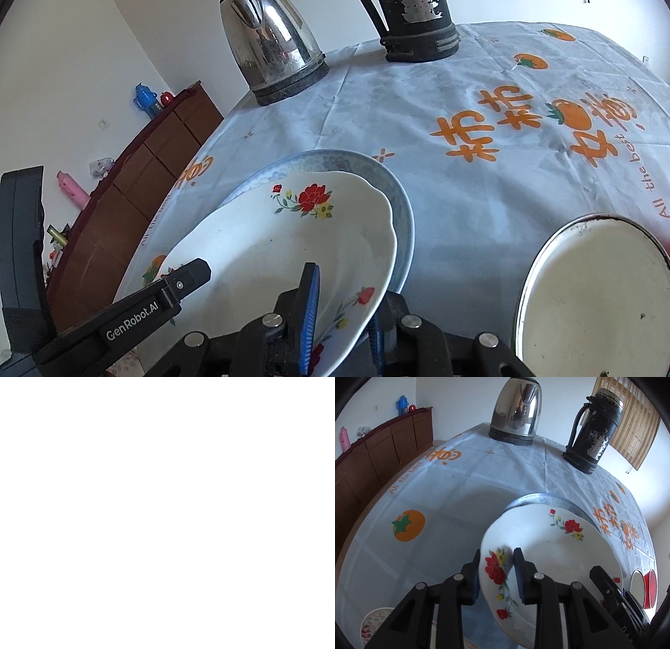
The straight-line distance between the steel kettle located at (516, 412) and pixel (456, 579) is 0.415 metres.
From the lens, the steel kettle located at (516, 412) is about 0.276 metres away.
Of pixel (493, 524) and the blue-rimmed plate located at (544, 499), the one nearer the lens is pixel (493, 524).
Of pixel (456, 579) and pixel (443, 504), the one in front from the camera's view is pixel (456, 579).
